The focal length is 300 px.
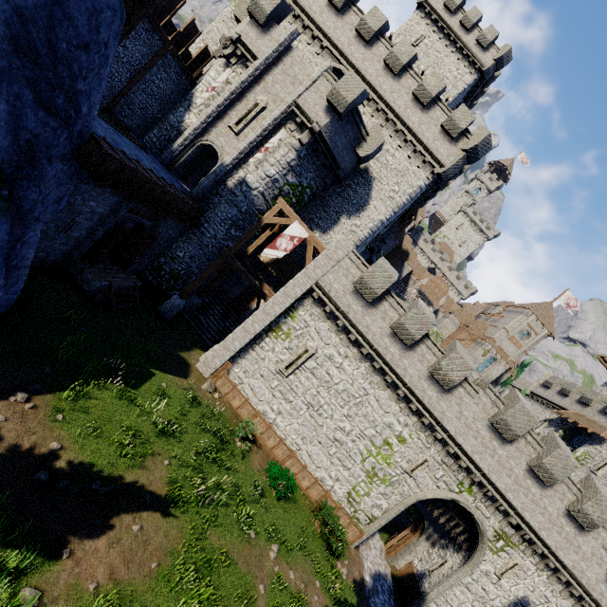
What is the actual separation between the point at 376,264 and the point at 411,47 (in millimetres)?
16591

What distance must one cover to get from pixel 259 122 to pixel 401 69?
11.1m

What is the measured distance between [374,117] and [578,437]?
39.5 m

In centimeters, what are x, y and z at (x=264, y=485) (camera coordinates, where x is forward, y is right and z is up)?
(1480, -192, -886)

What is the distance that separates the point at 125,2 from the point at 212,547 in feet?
62.6

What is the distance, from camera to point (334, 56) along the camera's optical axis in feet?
71.7

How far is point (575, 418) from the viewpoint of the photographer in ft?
109

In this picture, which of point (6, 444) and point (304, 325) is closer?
point (6, 444)

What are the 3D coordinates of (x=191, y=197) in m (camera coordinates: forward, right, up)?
(18.20, -6.74, 6.34)

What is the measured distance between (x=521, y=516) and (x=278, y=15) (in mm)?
30990

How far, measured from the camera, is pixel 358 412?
16.9 meters

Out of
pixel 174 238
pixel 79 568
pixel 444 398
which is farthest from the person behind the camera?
pixel 174 238

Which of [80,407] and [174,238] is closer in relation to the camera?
[80,407]

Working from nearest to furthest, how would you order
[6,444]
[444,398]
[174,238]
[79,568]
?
[79,568] < [6,444] < [444,398] < [174,238]

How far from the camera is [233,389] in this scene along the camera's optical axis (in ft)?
56.4

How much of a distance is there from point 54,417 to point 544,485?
2188 centimetres

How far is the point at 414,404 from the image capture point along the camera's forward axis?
16250 mm

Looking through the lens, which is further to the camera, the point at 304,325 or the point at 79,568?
the point at 304,325

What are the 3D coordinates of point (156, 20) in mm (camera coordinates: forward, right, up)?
(14984, -7281, 13978)

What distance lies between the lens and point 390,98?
2136cm

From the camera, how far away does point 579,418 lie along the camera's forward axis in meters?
33.2

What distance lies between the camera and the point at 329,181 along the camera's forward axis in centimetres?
2041

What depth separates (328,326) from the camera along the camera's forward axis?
1683 cm
